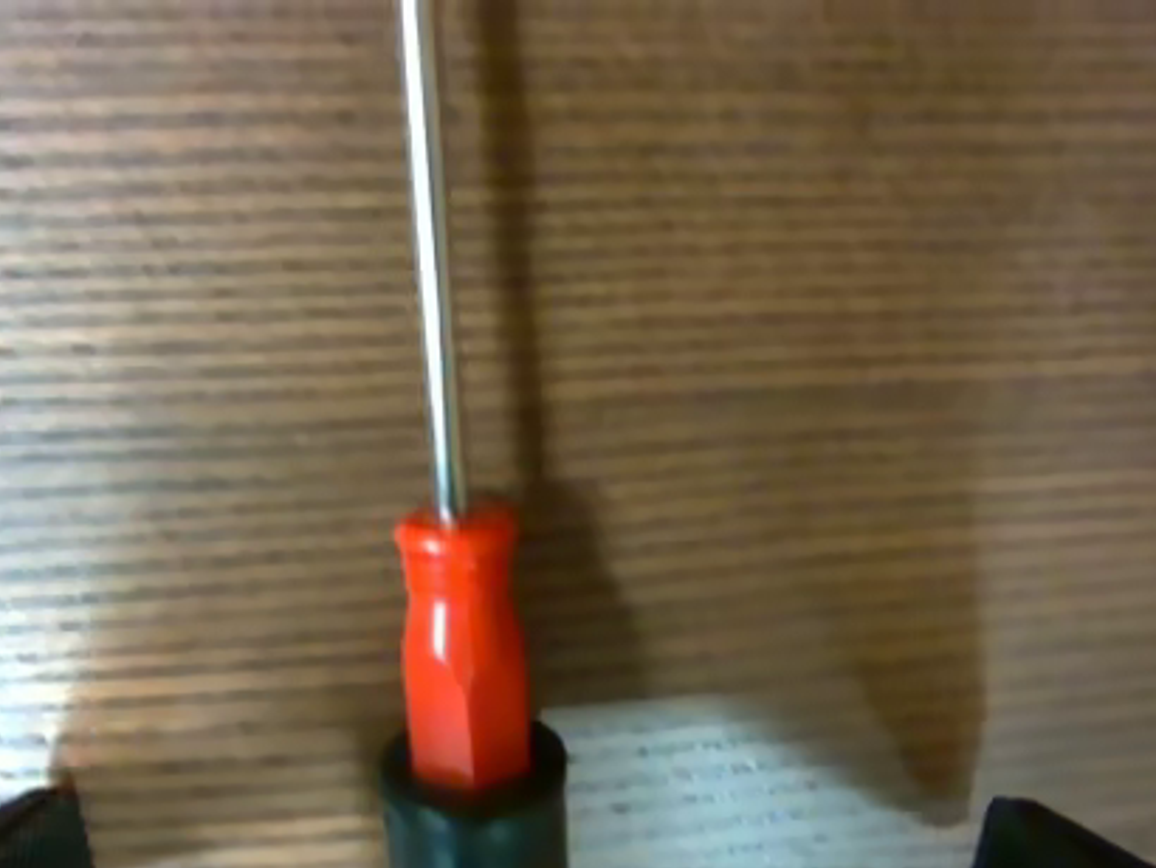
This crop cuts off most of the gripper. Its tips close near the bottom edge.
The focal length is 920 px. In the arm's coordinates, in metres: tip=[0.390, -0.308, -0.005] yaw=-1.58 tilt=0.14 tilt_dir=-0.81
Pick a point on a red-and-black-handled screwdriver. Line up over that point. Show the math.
Red-and-black-handled screwdriver: at (460, 677)
Where the gripper would land: (531, 839)
Error right in the picture ≈ -0.006 m
Error up in the picture ≈ 0.025 m
Picture right, in the arm's axes = (cos(yaw), sin(yaw)) = (cos(-1.58), sin(-1.58)) = (-0.009, -1.000)
Picture up, in the arm's axes = (-sin(yaw), cos(yaw)) = (1.000, -0.009)
Move = error right · picture right + error up · picture up = -0.006 · (-0.009, -1.000) + 0.025 · (1.000, -0.009) = (0.025, 0.006) m
Target = tip + move = (0.390, -0.308) + (0.025, 0.006) = (0.415, -0.302) m
Length of the move = √(0.025² + 0.006²) = 0.026 m
Lined up before the move (within 0.02 m)? 0.026 ≥ 0.02, so no
